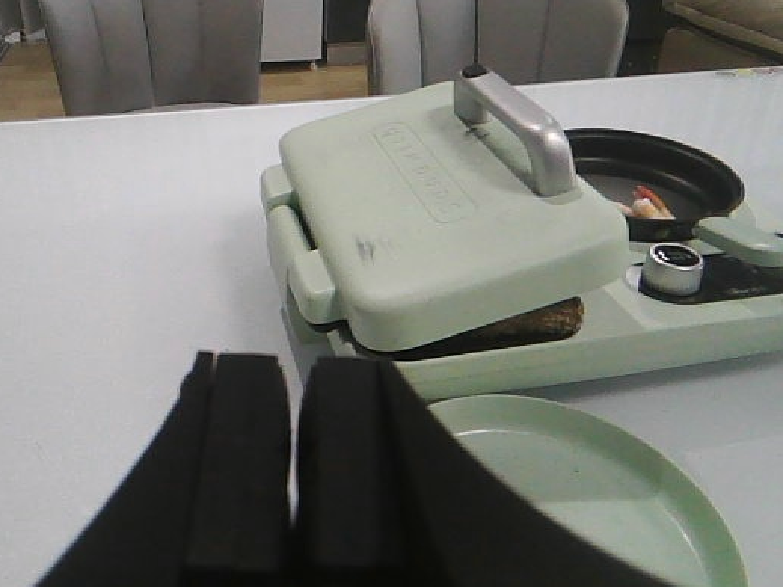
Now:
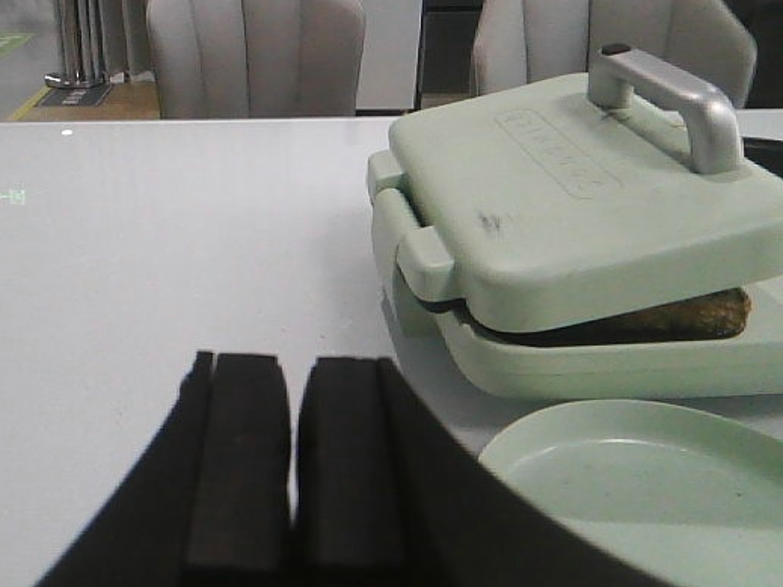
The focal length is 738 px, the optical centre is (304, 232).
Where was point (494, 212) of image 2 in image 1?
[369, 238]
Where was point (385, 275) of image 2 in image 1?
[281, 287]
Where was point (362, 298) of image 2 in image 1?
[263, 305]
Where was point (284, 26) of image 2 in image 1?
out of view
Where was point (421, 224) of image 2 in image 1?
[309, 244]
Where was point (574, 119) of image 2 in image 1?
[441, 135]
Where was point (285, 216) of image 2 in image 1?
[189, 221]
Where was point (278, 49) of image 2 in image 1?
[177, 17]
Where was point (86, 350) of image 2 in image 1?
[2, 383]
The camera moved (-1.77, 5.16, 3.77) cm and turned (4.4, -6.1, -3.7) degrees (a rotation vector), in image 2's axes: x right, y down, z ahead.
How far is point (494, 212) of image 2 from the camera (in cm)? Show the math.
In image 1: (369, 238)
Lens distortion: small
With the camera's turn undone = (369, 238) rotated by (-4.4, 6.1, 3.7) degrees = (447, 302)
Shift in y = 302 − 212 = 90 px
Pixels from centre = 302 − 232 = 70 px
Depth = (focal length × move down − pixels from centre × move ahead) / shift = (738 × 5.16 − 70 × 3.77) / 90 = (3808.08 − 263.9) / 90 = 3544.18 / 90 = 39.4 cm
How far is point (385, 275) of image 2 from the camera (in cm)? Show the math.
In image 1: (281, 287)
Lens distortion: small
With the camera's turn undone = (281, 287) rotated by (-4.4, 6.1, 3.7) degrees = (354, 346)
Shift in y = 346 − 275 = 71 px
Pixels from centre = 346 − 232 = 114 px
Depth = (focal length × move down − pixels from centre × move ahead) / shift = (738 × 5.16 − 114 × 3.77) / 71 = (3808.08 − 429.78) / 71 = 3378.3 / 71 = 47.6 cm
